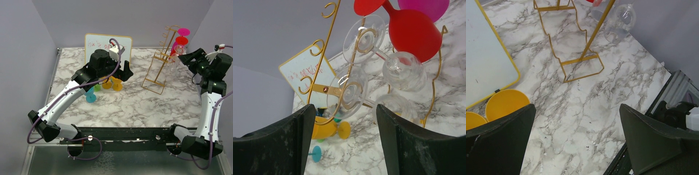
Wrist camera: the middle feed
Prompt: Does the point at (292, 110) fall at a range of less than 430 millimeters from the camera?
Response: No

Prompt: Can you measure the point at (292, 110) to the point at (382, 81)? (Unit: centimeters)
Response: The distance of the point at (292, 110) from the point at (382, 81) is about 76.1 centimeters.

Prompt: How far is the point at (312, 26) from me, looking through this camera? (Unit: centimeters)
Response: The point at (312, 26) appears at a camera distance of 60.8 centimeters.

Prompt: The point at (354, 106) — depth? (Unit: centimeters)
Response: The estimated depth of the point at (354, 106) from the camera is 16.8 centimeters.

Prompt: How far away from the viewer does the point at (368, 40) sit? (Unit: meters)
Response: The point at (368, 40) has a depth from the camera of 0.184 meters.

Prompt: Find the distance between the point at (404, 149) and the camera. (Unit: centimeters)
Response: The depth of the point at (404, 149) is 6.9 centimeters.

